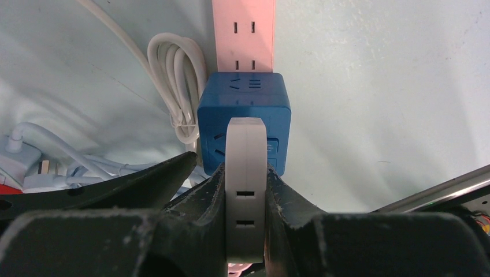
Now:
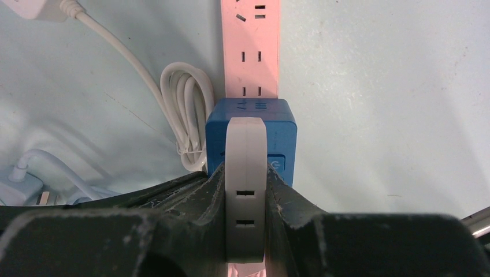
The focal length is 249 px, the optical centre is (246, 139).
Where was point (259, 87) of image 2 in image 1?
[252, 60]
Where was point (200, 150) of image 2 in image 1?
[193, 124]
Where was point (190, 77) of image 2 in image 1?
[179, 48]
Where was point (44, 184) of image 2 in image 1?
[42, 153]
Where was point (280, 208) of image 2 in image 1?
on the gripper
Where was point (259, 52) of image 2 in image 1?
[252, 22]
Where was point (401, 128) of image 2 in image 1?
[398, 99]
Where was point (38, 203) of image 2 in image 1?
[39, 173]
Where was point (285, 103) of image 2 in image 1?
[280, 79]
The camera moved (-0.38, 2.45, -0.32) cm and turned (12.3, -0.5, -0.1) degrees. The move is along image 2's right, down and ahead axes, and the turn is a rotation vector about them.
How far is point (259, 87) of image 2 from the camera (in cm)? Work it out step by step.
In image 1: (252, 60)
Lens distortion: small
Corrected for the turn = (252, 60) rotated by (-12.3, 0.5, 0.1) degrees = (254, 116)
Shift in y = 116 - 87 = 29 px
Pixels from centre = 116 - 139 = -23 px
Depth = (focal length * move down - pixels from centre * move ahead) / shift = (249 * 2.45 - (-23) * (-0.32)) / 29 = (610.05 - 7.36) / 29 = 602.69 / 29 = 20.8 cm
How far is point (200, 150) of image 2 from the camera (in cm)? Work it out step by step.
In image 1: (193, 124)
Lens distortion: small
Corrected for the turn = (193, 124) rotated by (-12.3, 0.5, 0.1) degrees = (195, 178)
Shift in y = 178 - 150 = 28 px
Pixels from centre = 178 - 139 = 39 px
Depth = (focal length * move down - pixels from centre * move ahead) / shift = (249 * 2.45 - 39 * (-0.32)) / 28 = (610.05 - (-12.48)) / 28 = 622.53 / 28 = 22.2 cm
